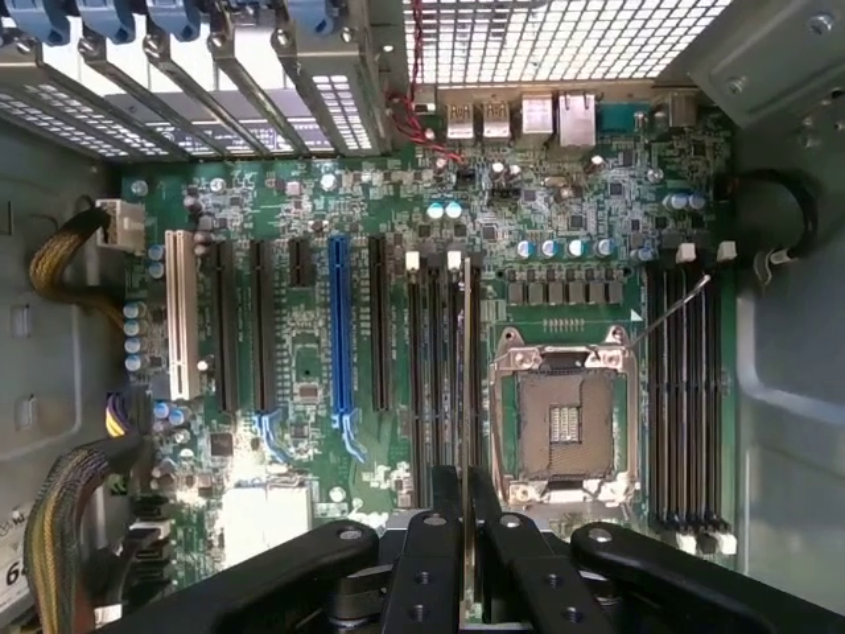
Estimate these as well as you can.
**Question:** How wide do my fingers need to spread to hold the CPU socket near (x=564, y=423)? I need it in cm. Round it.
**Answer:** roughly 8cm

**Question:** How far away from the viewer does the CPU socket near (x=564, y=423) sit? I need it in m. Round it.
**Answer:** Estimated at 0.27m.

